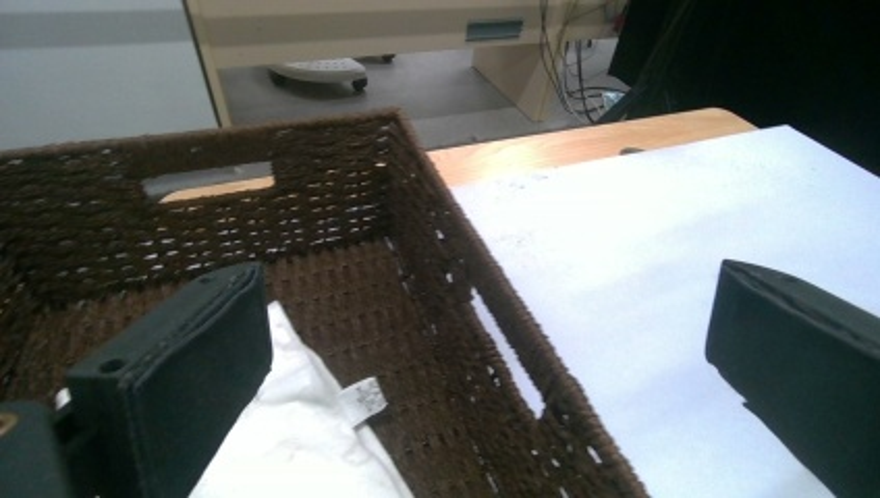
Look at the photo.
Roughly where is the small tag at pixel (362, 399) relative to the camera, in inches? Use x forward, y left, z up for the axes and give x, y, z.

(10.4, 1.8, -3.5)

